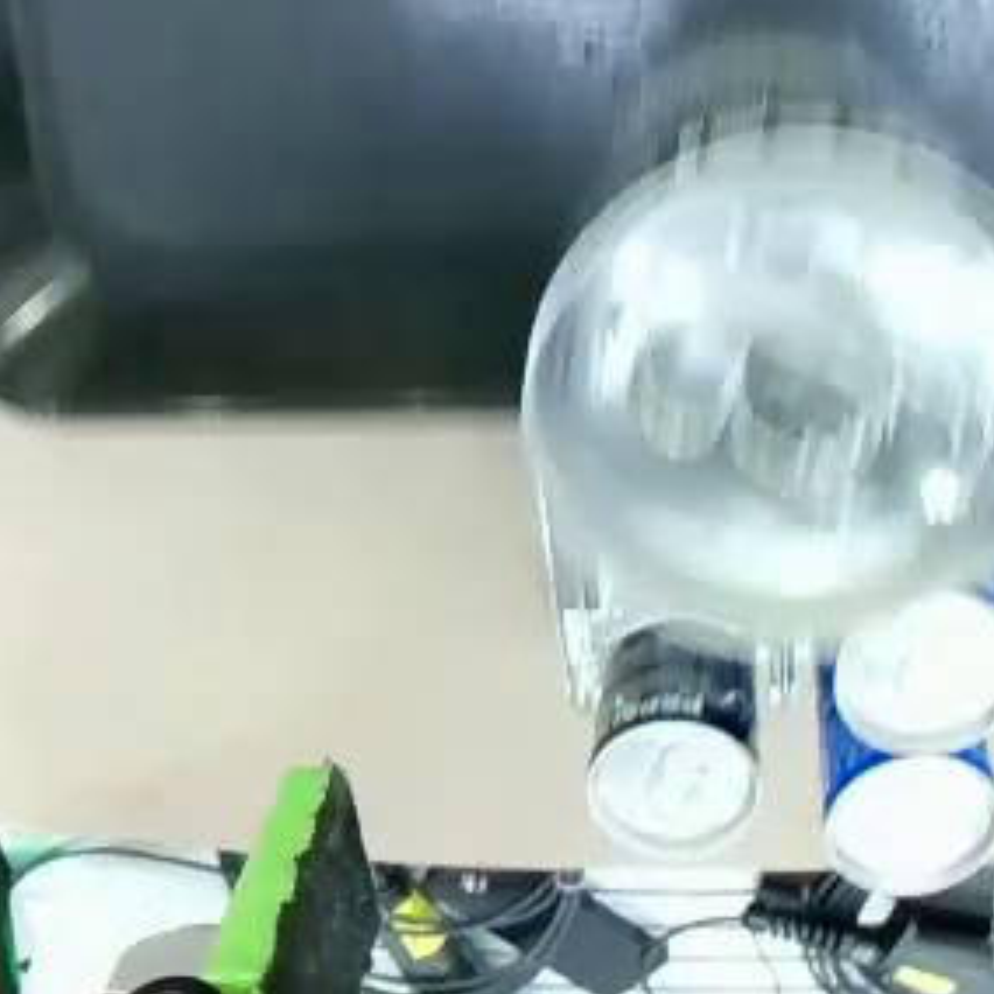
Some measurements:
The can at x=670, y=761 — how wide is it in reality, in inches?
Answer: Around 2 in, I'd say.
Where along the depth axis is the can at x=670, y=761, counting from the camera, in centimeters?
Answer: It's 36 cm away.
